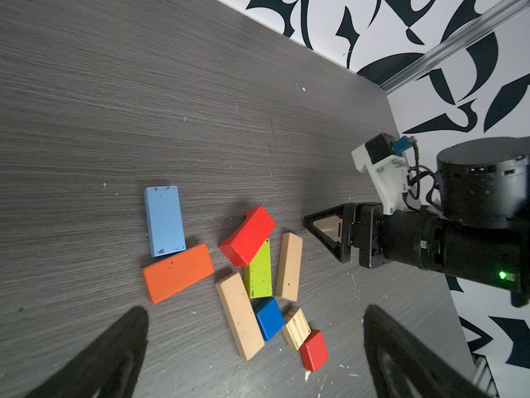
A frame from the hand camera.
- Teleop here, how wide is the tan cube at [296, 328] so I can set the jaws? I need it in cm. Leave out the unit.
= 3.2
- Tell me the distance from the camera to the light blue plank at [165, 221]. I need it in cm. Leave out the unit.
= 21.1
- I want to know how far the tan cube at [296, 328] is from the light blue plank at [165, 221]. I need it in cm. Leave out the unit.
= 18.9
